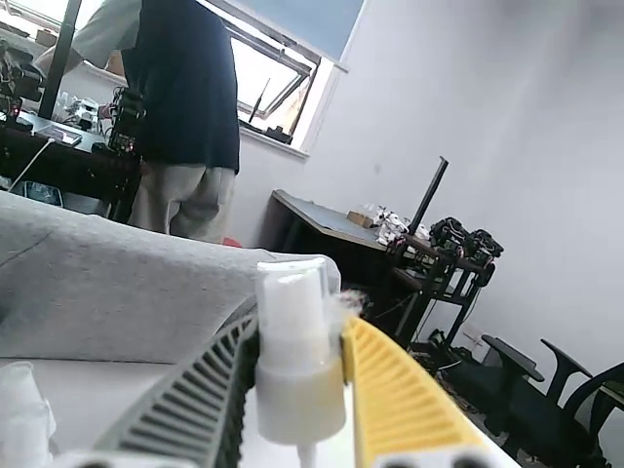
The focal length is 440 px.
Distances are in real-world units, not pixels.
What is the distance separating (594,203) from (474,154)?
0.732 meters

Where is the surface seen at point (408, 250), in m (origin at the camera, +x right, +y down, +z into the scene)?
(0.460, 0.070, 2.129)

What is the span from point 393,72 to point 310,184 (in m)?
0.755

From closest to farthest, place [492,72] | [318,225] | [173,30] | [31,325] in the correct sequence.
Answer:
[31,325] < [173,30] < [318,225] < [492,72]

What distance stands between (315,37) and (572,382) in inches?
75.49

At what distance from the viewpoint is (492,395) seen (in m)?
1.506

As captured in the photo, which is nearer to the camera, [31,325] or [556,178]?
[31,325]

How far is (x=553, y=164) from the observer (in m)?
2.532

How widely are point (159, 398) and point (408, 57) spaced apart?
8.473ft

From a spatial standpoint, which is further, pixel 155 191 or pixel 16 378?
pixel 155 191

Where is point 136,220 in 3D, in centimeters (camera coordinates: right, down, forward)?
(-44.1, -3.7, 110.5)

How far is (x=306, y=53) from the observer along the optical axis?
7.121 ft

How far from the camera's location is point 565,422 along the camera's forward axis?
59.99 inches

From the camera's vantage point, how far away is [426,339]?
2.682m

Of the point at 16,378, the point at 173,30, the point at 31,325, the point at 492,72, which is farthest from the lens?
the point at 492,72

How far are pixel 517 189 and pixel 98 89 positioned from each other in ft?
7.480

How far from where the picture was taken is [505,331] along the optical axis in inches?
100.30

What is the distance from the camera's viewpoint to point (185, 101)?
105.1 cm

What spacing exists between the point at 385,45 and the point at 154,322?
88.35 inches

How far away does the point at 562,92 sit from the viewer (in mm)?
2569

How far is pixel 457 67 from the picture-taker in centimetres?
254.7

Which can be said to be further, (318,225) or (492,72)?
(492,72)

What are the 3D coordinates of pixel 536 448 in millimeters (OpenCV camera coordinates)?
(703, 671, 1386)
